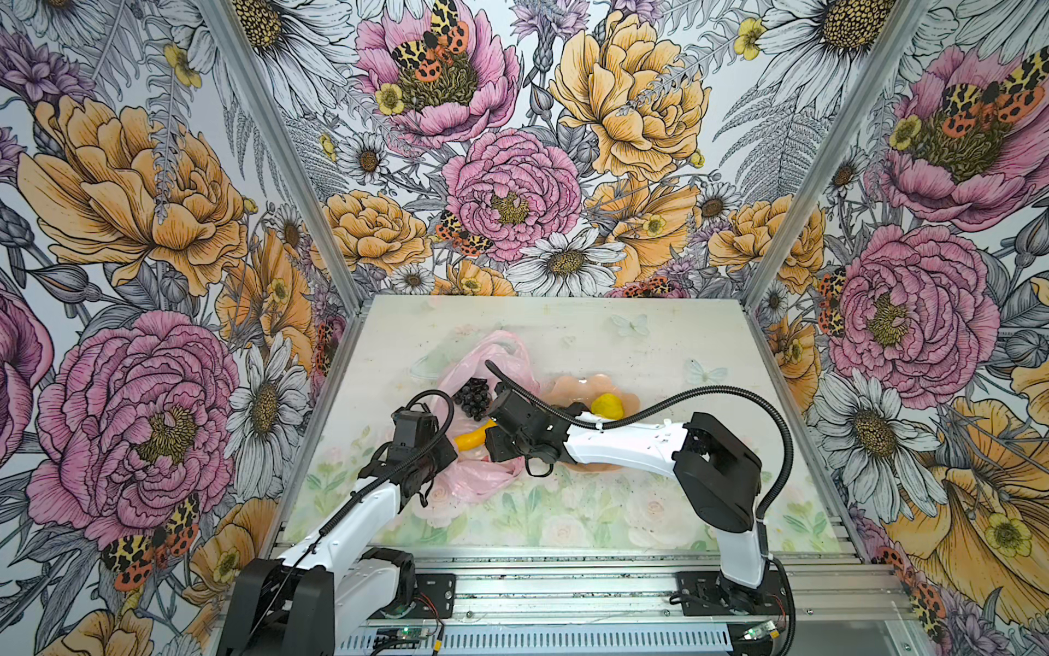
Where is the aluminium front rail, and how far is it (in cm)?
(573, 585), 78.3 cm
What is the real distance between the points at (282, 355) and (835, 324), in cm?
124.2
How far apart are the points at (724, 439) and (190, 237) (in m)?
0.87
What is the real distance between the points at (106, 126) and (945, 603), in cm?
144.2
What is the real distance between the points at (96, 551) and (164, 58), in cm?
70.7
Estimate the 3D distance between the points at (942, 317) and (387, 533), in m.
1.07
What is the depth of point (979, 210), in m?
0.63
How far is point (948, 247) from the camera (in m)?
0.68
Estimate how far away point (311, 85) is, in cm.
82.8
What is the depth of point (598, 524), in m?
0.84
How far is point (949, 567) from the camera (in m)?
0.68
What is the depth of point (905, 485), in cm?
75.9
